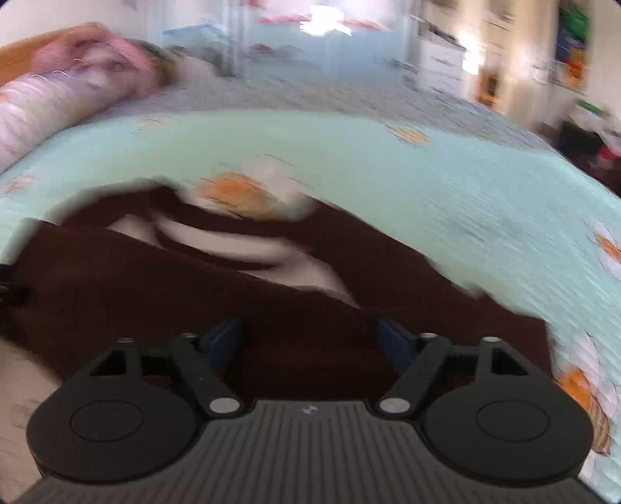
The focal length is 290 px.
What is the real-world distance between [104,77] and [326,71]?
155.3 centimetres

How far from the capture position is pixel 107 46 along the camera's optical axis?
0.70 meters

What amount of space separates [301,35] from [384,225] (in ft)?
6.68

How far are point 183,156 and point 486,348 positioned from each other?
48.8 centimetres

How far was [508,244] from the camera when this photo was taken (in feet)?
0.90

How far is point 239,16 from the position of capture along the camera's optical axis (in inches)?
60.24

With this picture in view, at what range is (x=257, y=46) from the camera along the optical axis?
1.70 meters

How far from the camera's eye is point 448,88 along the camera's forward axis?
173.5 centimetres

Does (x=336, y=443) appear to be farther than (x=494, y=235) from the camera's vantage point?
No

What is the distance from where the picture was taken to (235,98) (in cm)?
82.4

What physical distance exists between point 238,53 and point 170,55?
75.7 cm

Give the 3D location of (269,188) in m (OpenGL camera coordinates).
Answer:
(-0.051, 0.079, -0.345)

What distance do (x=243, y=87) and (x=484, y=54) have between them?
2.71 metres

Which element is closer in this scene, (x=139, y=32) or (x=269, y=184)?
(x=269, y=184)

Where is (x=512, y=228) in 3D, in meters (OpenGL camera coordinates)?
(0.253, 0.031, -0.301)

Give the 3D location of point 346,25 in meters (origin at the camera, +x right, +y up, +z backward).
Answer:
(0.240, 1.604, -1.567)

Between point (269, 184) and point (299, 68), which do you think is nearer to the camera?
point (269, 184)

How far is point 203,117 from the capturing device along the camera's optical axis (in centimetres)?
65.2

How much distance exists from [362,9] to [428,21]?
56.9cm

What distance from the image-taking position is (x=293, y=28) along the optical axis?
5.249ft

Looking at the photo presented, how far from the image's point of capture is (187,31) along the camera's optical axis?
1.58 metres

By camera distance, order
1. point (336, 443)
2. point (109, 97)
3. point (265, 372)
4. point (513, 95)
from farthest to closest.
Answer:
point (513, 95) → point (109, 97) → point (265, 372) → point (336, 443)

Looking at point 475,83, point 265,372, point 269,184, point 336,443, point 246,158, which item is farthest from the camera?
point 475,83
